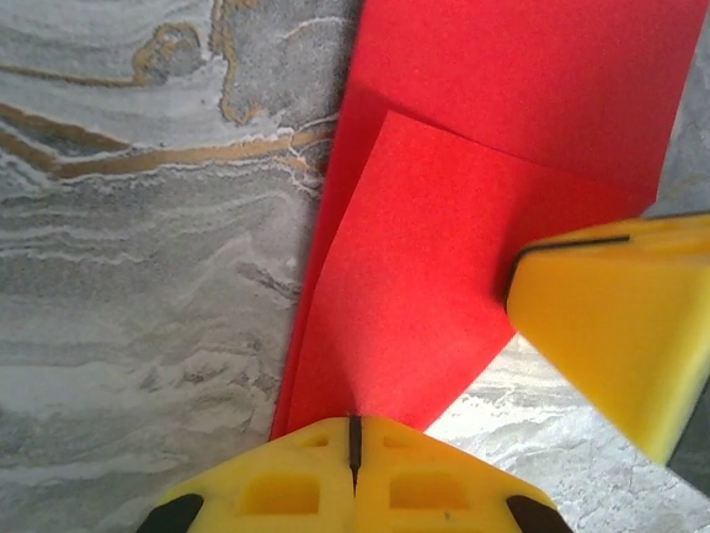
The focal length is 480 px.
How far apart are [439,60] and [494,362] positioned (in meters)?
0.067

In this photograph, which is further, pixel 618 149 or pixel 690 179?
pixel 690 179

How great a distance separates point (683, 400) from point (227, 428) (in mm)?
73

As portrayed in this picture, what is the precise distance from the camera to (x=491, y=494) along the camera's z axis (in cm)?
6.3

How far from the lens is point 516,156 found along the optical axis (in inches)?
3.90

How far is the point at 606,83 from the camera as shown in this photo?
10.9cm

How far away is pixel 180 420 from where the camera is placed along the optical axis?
76 millimetres

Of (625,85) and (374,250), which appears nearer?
(374,250)

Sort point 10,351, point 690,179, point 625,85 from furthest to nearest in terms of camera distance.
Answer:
point 690,179 → point 625,85 → point 10,351

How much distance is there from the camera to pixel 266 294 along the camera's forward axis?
79 millimetres

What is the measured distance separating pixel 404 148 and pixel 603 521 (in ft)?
0.490

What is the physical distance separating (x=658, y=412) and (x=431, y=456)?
38mm

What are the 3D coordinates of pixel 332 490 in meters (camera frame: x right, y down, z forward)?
(-0.003, 0.030, 0.064)

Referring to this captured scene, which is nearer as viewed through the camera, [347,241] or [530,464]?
[347,241]

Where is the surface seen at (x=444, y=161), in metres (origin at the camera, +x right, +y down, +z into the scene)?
(0.017, -0.019, 0.089)

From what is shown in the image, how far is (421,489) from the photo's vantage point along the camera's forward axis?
7.2 cm

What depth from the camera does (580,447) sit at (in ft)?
0.465

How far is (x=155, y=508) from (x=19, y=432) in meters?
0.023

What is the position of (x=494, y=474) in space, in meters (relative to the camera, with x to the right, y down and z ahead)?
(0.020, 0.029, 0.068)

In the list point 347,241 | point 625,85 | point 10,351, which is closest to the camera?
point 10,351

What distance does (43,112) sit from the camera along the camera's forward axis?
58 mm

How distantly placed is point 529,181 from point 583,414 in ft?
0.249

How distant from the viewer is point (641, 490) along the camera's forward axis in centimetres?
17.0
